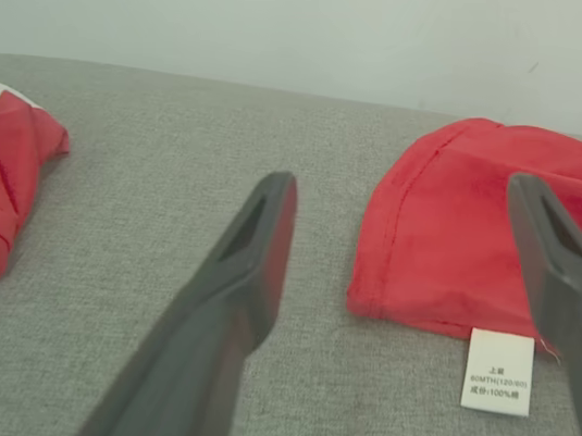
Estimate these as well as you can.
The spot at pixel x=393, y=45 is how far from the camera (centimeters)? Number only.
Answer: 57.9
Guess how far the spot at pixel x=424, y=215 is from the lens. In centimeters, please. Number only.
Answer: 27.9
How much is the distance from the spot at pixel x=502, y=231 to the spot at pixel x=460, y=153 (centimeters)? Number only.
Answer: 5.9
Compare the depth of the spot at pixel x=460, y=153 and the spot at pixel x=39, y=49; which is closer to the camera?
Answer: spot at pixel x=460, y=153
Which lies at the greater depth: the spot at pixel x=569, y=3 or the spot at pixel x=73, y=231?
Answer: spot at pixel x=569, y=3
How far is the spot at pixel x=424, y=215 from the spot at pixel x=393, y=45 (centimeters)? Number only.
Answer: 36.1
